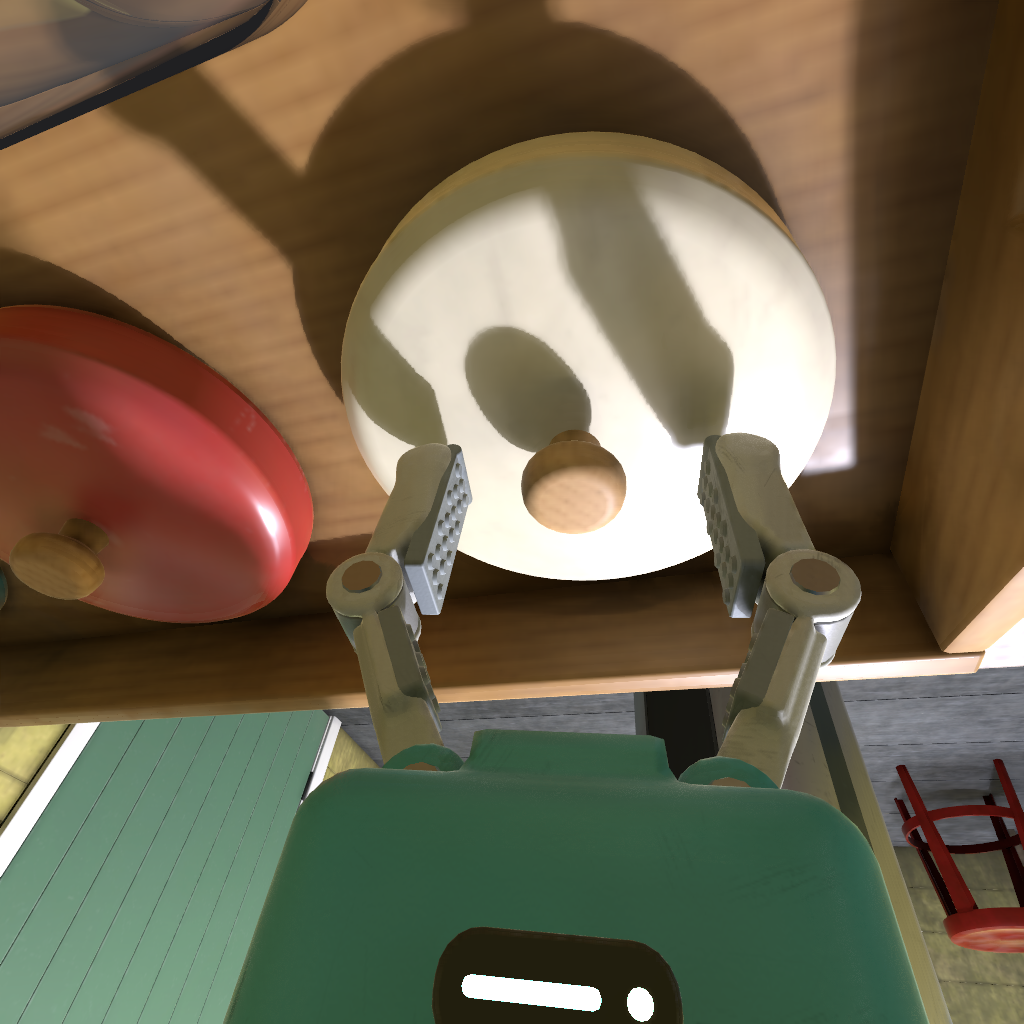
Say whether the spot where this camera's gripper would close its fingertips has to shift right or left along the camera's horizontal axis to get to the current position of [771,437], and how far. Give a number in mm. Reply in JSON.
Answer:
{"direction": "right", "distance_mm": 42}

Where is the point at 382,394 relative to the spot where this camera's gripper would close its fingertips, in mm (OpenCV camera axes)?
(-42, -21, 9)

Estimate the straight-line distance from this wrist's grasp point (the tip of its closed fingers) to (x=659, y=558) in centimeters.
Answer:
4.7

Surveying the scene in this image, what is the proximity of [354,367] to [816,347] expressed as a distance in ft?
0.31

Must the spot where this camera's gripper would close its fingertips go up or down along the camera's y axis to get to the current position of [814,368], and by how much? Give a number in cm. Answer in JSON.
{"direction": "up", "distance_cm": 2.4}

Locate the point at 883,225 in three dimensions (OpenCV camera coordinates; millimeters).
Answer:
(73, -57, 115)

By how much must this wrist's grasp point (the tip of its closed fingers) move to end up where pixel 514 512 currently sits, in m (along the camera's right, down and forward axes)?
(-0.013, 0.005, 0.025)

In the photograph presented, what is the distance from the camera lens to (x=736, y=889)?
0.161 ft

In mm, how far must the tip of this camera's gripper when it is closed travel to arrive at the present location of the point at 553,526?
9

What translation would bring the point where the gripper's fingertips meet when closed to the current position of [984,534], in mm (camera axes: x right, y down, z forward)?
(83, 9, 0)

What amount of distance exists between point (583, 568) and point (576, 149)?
0.10 metres

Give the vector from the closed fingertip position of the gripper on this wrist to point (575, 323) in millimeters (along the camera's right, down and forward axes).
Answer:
(-2, -31, -9)

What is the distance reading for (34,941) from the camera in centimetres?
112.3

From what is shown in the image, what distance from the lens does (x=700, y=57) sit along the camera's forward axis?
0.10 m

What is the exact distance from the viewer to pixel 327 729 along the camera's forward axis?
2.08m

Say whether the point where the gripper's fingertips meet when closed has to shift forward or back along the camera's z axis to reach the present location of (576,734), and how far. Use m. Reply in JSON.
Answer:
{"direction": "back", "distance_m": 0.054}

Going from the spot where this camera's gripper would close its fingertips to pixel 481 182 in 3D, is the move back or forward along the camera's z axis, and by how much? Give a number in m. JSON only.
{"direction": "back", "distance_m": 0.017}

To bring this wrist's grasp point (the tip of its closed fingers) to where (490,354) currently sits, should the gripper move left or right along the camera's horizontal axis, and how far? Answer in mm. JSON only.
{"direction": "left", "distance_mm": 18}

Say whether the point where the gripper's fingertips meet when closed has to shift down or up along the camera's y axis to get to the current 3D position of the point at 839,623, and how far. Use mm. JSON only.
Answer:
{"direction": "down", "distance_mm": 21}

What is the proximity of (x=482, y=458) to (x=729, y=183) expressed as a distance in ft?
0.23
